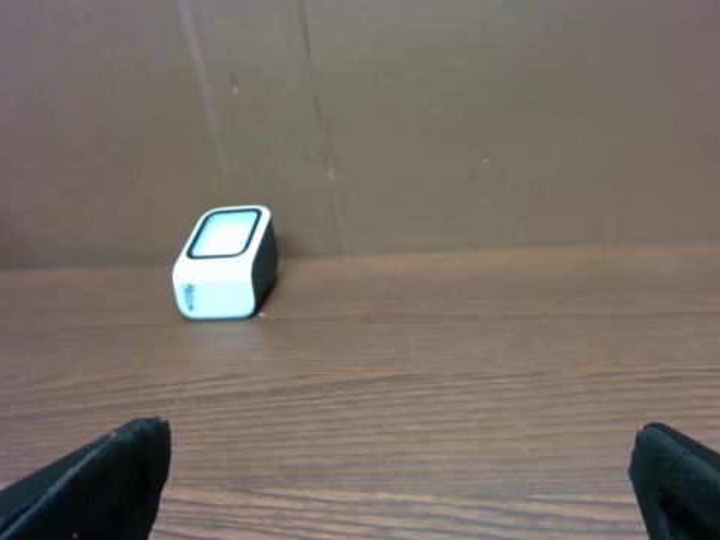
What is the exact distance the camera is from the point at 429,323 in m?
0.47

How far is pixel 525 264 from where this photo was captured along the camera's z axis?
21.83 inches

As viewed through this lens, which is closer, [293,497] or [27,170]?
[293,497]

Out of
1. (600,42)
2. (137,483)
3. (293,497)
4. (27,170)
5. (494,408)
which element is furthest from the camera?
(27,170)

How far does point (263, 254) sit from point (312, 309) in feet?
0.28

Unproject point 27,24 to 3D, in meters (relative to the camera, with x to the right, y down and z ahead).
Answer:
(-0.393, -0.292, 0.610)

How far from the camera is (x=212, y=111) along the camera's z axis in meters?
0.61

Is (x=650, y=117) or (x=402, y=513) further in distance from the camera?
(x=650, y=117)

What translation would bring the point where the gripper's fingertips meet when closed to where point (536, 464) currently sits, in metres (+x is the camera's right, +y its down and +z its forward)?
(0.104, 0.089, 0.205)

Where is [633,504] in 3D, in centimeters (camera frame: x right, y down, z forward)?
(15.5, 13.4, 26.2)

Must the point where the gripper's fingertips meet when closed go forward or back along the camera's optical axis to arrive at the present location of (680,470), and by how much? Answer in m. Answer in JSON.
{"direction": "back", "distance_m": 0.020}

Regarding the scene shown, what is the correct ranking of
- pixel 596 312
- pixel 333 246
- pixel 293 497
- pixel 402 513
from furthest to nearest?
pixel 333 246
pixel 596 312
pixel 293 497
pixel 402 513

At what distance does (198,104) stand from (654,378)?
568 millimetres

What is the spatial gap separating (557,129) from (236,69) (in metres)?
0.38

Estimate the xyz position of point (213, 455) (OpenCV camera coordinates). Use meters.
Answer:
(-0.103, 0.132, 0.355)

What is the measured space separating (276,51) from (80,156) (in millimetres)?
312

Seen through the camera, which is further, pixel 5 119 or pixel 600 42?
pixel 5 119

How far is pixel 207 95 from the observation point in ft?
1.97

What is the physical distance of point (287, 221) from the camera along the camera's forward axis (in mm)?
653

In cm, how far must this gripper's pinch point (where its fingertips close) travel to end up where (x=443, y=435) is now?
25.8

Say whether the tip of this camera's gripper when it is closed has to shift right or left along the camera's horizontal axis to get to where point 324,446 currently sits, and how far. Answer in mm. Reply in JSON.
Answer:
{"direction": "left", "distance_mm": 32}

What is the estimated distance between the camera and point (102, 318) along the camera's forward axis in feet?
1.91

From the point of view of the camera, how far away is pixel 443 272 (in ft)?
1.85

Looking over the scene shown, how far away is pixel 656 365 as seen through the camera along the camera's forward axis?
36.4 cm

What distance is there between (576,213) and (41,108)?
2.258 feet

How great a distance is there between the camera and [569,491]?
278 millimetres

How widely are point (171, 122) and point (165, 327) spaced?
0.26 m
